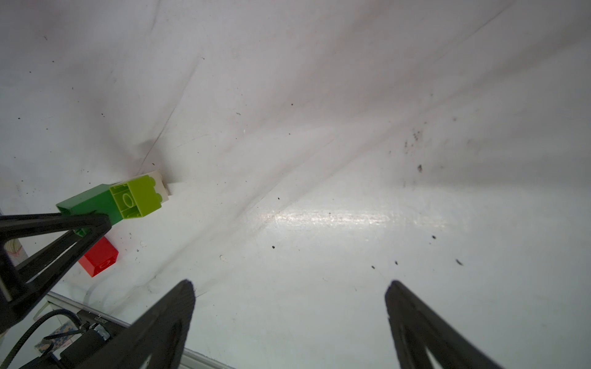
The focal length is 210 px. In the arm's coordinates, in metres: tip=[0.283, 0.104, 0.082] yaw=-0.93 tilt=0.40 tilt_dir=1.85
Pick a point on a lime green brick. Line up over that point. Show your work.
Lime green brick: at (136, 197)
Going straight down, the gripper lands at: (325, 218)
Gap right in the picture ≈ -0.159 m
Gap up in the picture ≈ 0.004 m
Picture right, in the arm's axes = (cos(yaw), sin(yaw)) = (cos(-0.93), sin(-0.93)) = (0.598, -0.802)
Picture up, in the arm's axes = (-sin(yaw), cos(yaw)) = (0.802, 0.598)
Move = gap right * picture right + gap up * picture up = -0.159 * (0.598, -0.802) + 0.004 * (0.802, 0.598) = (-0.092, 0.130) m
New position = tip + move = (0.283, 0.104) + (-0.092, 0.130) = (0.191, 0.234) m
Distance to move = sqrt((-0.092)^2 + 0.130^2) = 0.159 m
Lined up before the move (within 0.02 m)? 0.159 >= 0.02, so no
